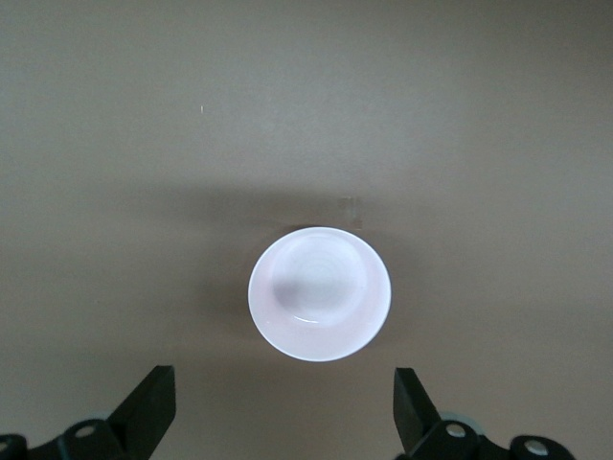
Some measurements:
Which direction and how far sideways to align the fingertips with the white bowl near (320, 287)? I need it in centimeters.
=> 2.0 cm right, roughly.
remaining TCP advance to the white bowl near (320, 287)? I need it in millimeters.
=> Still 191 mm.
